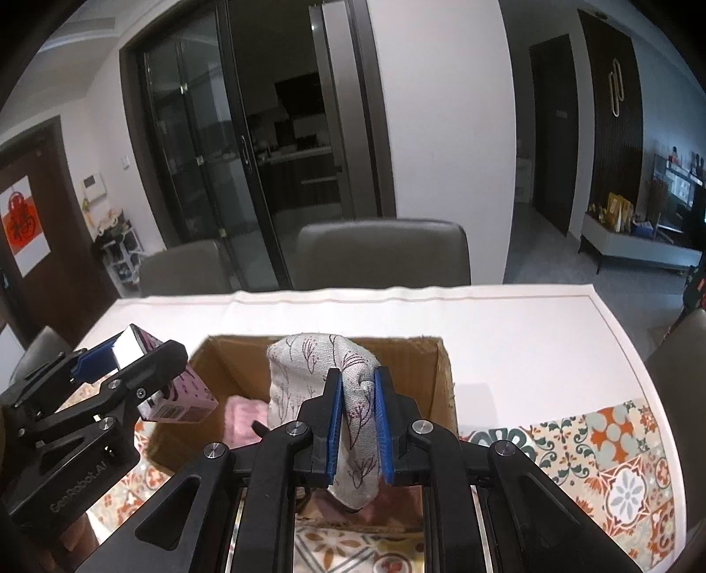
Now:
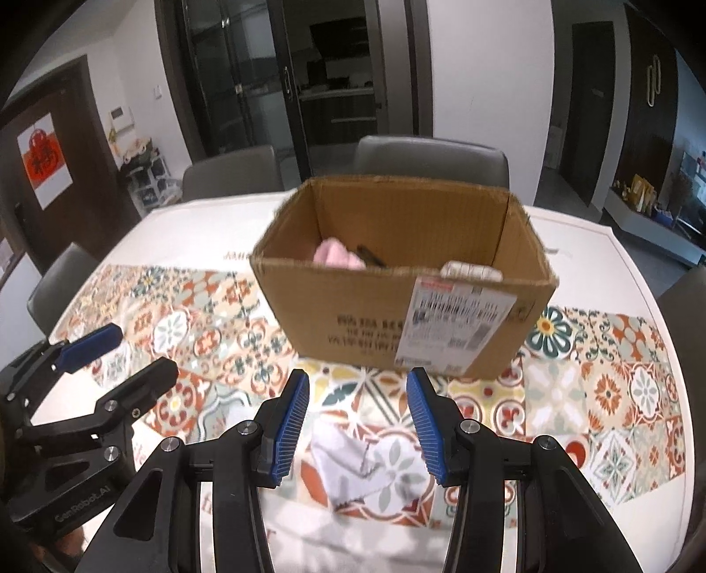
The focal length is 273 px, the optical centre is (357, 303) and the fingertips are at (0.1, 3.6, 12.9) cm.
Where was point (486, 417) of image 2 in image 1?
[416, 571]
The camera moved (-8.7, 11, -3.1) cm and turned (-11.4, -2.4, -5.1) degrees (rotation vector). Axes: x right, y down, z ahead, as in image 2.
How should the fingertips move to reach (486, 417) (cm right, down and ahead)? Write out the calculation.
Same point in image 1: (416, 571)
Lens distortion: too large to triangulate
Depth by eye ≈ 23.7 cm
Right of the camera ≈ 13.2 cm
Down from the camera ≈ 11.6 cm
From the fingertips = (right, down, depth) − fingertips = (13.2, 11.6, 23.7) − (0.1, 3.6, 12.9) = (13.1, 8.0, 10.8) cm
Between the fingers? no
